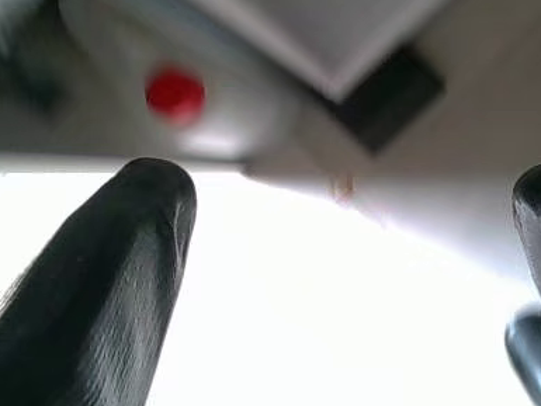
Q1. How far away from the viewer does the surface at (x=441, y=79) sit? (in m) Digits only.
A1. 0.604

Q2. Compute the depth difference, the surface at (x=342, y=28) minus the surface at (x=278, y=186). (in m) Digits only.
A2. -0.163

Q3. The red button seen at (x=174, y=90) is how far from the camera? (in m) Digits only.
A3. 0.431

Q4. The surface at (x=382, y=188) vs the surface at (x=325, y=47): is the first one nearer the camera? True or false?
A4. False.

